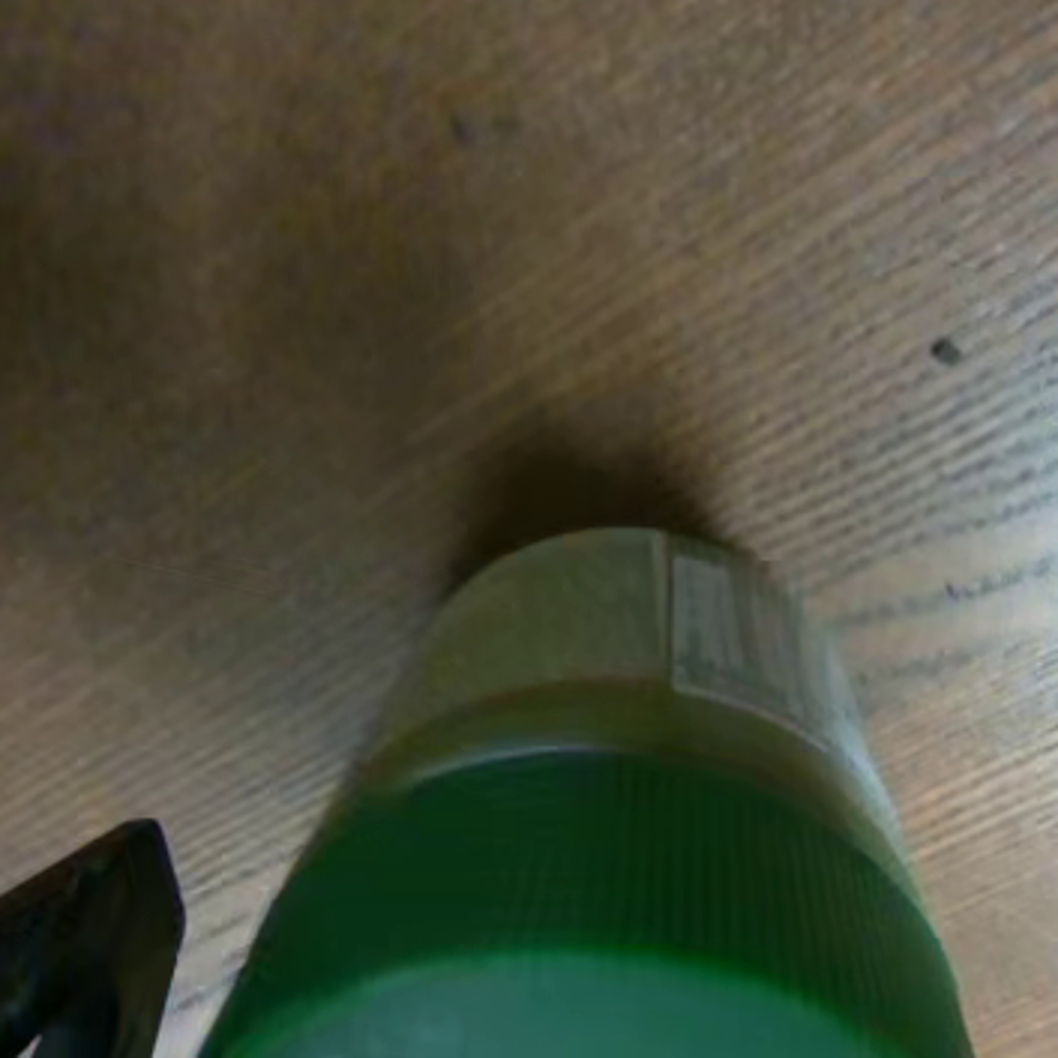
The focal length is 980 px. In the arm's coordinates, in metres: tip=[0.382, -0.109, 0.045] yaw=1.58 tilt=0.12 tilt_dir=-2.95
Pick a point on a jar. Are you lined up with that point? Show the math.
Jar: pixel (624, 789)
Where the gripper would land: (653, 639)
Offset right in the image ≈ -0.002 m
Offset up in the image ≈ 0.017 m (measured parallel to the ground, though from here the point appears below the landing spot)
Image right, in the arm's axes = (cos(yaw), sin(yaw)) = (cos(1.58), sin(1.58)) = (-0.009, 1.000)
Image up, in the arm's axes = (-sin(yaw), cos(yaw)) = (-1.000, -0.009)
Move = offset right × image right + offset up × image up = -0.002 × (-0.009, 1.000) + 0.017 × (-1.000, -0.009) = (-0.017, -0.002) m
Target = tip + move = (0.382, -0.109) + (-0.017, -0.002) = (0.365, -0.111) m
Distance to move = √((-0.017)² + (-0.002)²) = 0.017 m
Lined up (within 0.02 m)? 0.017 < 0.02, so yes
